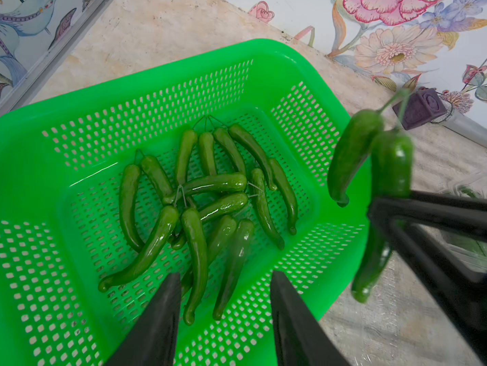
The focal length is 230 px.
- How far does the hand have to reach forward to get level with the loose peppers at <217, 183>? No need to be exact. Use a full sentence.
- For the fingertips to be even with the loose peppers at <217, 183>, the arm must advance 17 cm.
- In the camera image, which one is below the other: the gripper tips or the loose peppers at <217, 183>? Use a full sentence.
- The gripper tips appear below the loose peppers at <217, 183> in the camera image.
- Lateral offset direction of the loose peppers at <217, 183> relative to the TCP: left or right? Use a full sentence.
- Aligning the TCP with the loose peppers at <217, 183> requires a shift to the left.
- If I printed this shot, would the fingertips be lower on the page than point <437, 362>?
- No.
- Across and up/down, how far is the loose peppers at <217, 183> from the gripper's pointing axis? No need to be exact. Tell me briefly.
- It's 1 cm to the left and 6 cm down.
